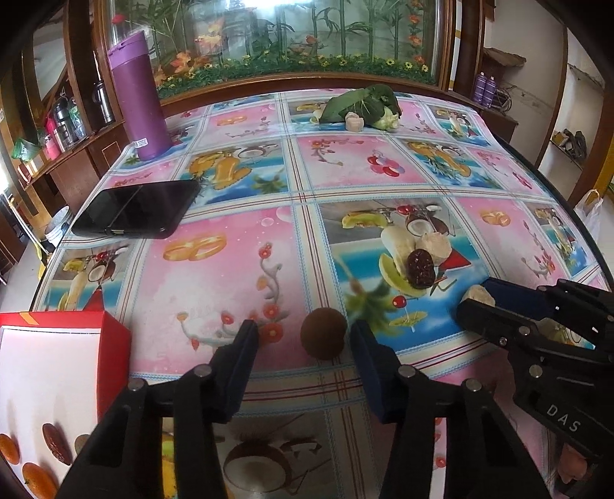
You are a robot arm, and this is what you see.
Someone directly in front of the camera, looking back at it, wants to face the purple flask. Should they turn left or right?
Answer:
right
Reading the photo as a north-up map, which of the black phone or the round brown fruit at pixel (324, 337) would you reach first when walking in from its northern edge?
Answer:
the black phone
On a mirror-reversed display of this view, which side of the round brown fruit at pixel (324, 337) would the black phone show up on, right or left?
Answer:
right
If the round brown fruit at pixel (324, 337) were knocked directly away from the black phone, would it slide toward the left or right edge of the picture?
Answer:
right
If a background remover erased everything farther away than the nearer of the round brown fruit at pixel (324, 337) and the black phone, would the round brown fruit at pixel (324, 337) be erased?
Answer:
no
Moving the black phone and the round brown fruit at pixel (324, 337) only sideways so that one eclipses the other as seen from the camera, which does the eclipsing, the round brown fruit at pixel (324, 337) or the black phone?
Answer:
the round brown fruit
